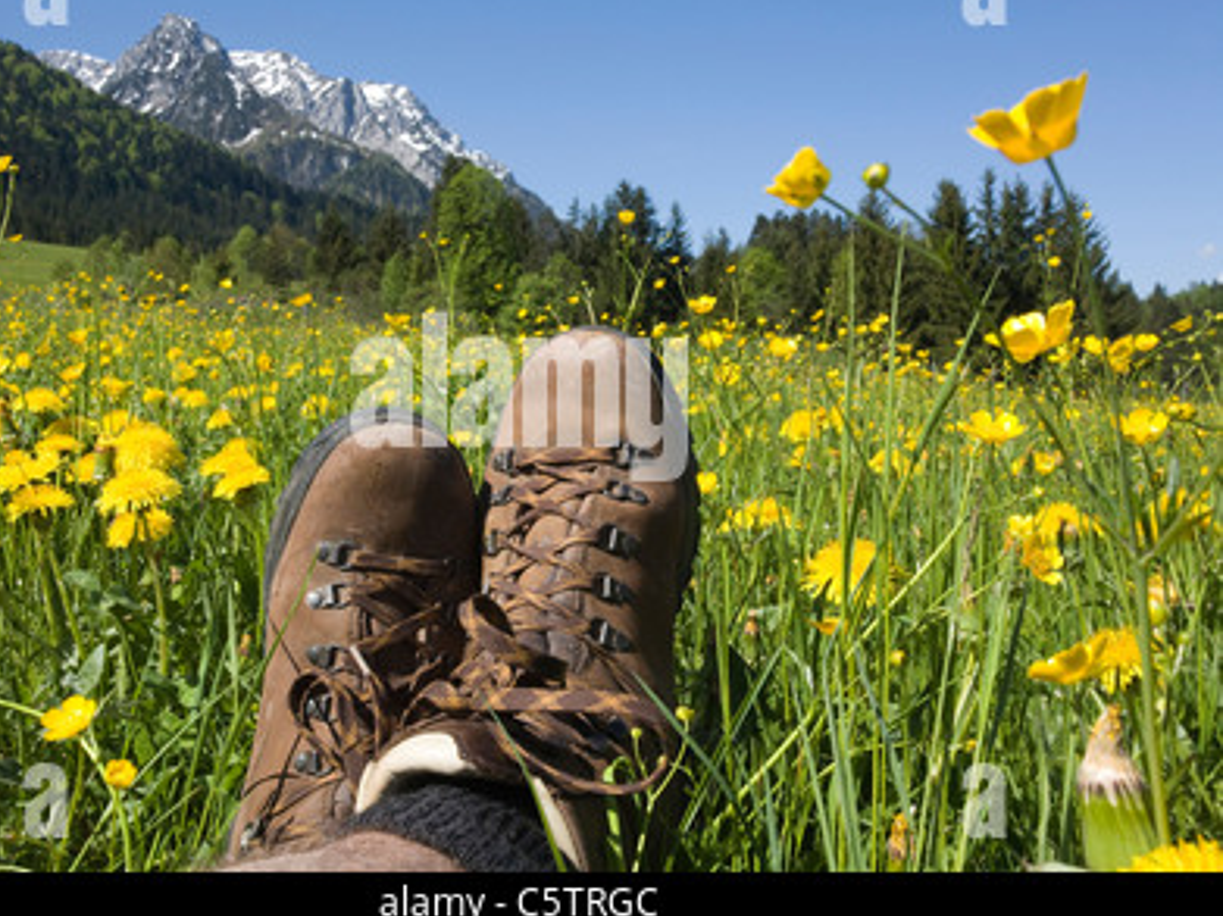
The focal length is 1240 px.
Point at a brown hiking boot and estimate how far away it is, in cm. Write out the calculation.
Location: (567, 598)
Endpoints: (555, 842), (617, 336)
Span in the image = √((617 − 555)² + (842 − 336)²) = 510 px
True span ≈ 27.1 cm
Depth = focal length × true span / span in the image = 1240 × 27.1 / 510 = 65.9 cm
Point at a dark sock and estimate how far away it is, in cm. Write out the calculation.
Location: (467, 823)
Endpoints: (358, 814), (545, 839)
Span in the image = √((545 − 358)² + (839 − 814)²) = 189 px
True span ≈ 7.5 cm
Depth = focal length × true span / span in the image = 1240 × 7.5 / 189 = 49.2 cm
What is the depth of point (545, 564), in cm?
68.0
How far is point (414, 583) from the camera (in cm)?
68.8
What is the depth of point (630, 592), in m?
0.656
